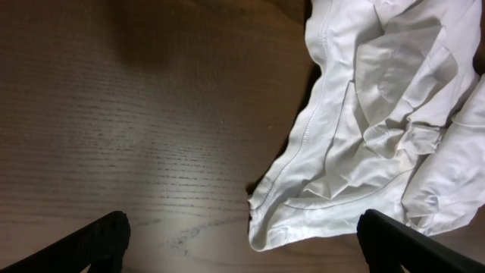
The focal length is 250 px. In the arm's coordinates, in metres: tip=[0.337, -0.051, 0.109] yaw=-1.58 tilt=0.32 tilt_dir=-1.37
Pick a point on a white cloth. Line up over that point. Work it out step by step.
White cloth: pixel (392, 48)
Going straight down, the gripper lands at: (197, 124)
Gap right in the picture ≈ 0.147 m
Gap up in the picture ≈ 0.061 m
Picture right, in the arm's axes = (cos(yaw), sin(yaw)) = (cos(-1.58), sin(-1.58)) = (-0.009, -1.000)
Picture up, in the arm's axes = (-sin(yaw), cos(yaw)) = (1.000, -0.009)
Move = gap right × picture right + gap up × picture up = 0.147 × (-0.009, -1.000) + 0.061 × (1.000, -0.009) = (0.060, -0.148) m
Goal = tip + move = (0.337, -0.051) + (0.060, -0.148) = (0.397, -0.199) m
Length of the move = √(0.060² + (-0.148)²) = 0.160 m
Already lined up (within 0.02 m)? 0.160 ≥ 0.02, so no
